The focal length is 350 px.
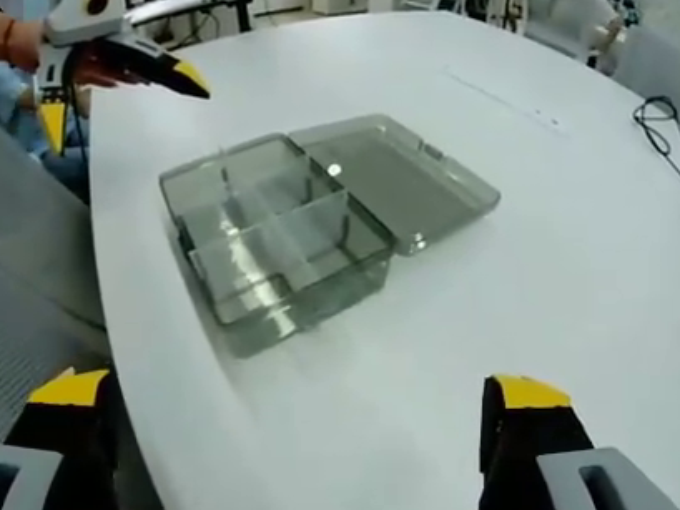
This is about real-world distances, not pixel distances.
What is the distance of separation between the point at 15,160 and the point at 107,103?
1.136ft

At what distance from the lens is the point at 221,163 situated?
0.910ft

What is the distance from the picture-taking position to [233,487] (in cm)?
15.3

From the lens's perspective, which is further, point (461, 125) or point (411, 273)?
point (461, 125)

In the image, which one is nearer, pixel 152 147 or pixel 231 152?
pixel 231 152

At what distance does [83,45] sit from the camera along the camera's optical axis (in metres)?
0.221

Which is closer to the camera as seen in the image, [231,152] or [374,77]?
[231,152]

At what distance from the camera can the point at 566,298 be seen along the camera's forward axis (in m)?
0.236

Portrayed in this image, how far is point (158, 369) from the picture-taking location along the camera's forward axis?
0.195 meters

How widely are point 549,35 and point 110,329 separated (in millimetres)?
2268

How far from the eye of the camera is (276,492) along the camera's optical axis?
154 mm

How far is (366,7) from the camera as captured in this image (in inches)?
159.54

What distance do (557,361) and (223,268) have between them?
9.24 inches

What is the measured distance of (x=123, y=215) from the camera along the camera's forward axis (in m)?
0.288

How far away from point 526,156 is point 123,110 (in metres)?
0.585

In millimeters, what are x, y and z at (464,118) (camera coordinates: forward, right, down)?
(418, 168, -174)

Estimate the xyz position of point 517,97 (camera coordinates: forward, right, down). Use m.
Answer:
(0.487, 0.302, -0.250)

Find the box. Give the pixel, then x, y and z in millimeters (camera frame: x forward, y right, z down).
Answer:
(268,235), at (220, -45, -12)
